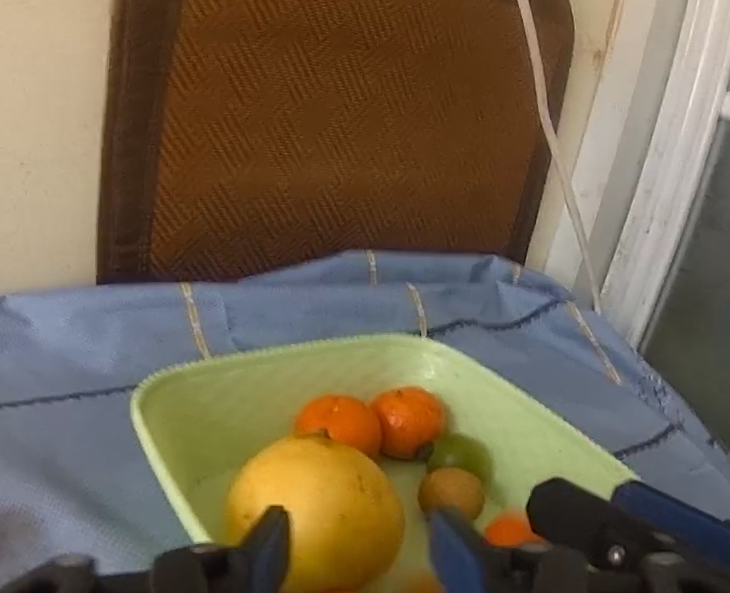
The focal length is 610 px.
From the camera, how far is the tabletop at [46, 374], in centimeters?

32.9 centimeters

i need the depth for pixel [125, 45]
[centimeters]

32.2 centimeters

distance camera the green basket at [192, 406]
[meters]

0.259 meters

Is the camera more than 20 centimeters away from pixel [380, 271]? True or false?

true

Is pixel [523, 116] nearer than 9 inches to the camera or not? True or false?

false

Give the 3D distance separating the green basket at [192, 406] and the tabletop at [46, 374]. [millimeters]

136 millimeters

